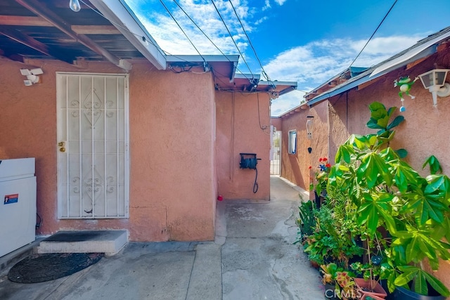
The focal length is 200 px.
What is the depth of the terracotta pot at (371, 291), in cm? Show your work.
Edge pixels: (354, 279), (384, 299)
Real size ≈ 44.0 cm
Size in pixels = sqrt((384 - 354)^2 + (299 - 279)^2) = 36 px
Depth = focal length * real size / size in pixels = 200 * 44.0 / 36 = 244.4 cm
